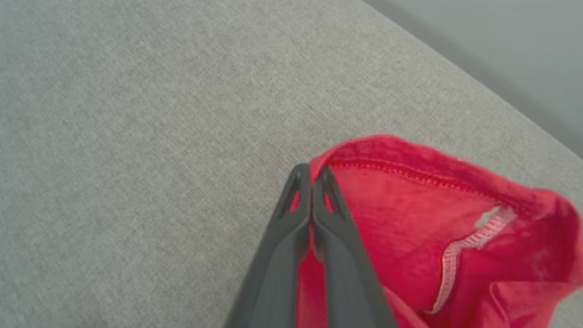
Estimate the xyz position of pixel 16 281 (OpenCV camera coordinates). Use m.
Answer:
(-0.164, 0.070, 0.182)

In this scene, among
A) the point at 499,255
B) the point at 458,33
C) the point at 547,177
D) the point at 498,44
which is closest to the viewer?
the point at 499,255

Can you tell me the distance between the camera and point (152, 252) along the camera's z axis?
0.179 m

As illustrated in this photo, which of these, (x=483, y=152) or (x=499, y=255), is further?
(x=483, y=152)

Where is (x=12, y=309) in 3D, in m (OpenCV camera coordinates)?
(-0.163, 0.085, 0.178)

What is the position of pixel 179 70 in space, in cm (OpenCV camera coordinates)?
(-8.1, -6.7, 21.5)

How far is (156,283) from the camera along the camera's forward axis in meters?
0.174

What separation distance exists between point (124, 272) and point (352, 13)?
244 millimetres

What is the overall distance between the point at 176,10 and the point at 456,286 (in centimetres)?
27.1

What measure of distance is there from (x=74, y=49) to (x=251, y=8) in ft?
0.458

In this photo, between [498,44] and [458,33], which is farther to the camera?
[458,33]

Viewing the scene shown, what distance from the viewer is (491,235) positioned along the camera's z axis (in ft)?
0.554

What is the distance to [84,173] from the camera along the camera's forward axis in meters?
0.196

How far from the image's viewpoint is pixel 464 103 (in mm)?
212

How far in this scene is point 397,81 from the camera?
214 millimetres

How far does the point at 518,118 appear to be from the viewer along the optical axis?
213 mm

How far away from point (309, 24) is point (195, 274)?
0.634ft

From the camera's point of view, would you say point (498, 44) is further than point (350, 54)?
Yes

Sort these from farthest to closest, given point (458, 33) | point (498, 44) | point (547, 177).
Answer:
point (458, 33), point (498, 44), point (547, 177)

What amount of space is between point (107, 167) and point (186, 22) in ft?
0.402

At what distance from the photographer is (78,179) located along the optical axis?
0.195 meters

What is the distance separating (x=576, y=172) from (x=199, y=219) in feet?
0.834

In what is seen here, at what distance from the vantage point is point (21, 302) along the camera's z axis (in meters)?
0.178
